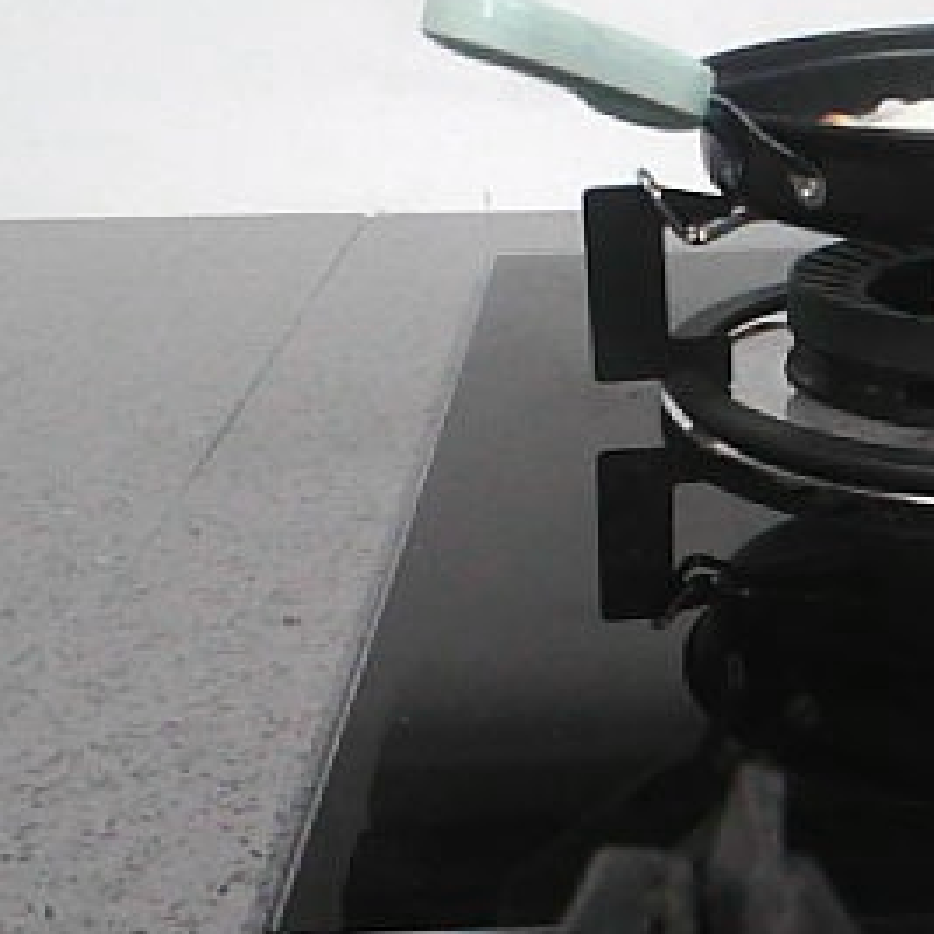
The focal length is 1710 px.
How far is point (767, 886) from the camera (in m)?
0.110
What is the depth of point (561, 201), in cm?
71.6
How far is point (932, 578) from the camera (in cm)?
36.0
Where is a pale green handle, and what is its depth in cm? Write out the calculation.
Position in the image: (638, 82)
Endpoints: (423, 5), (704, 104)
Size in the image = sqrt((704 - 423)^2 + (104 - 5)^2) = 298 px
Actual size ≈ 6.3 cm
Depth = focal length * actual size / size in the image = 1710 * 6.3 / 298 = 36.2 cm
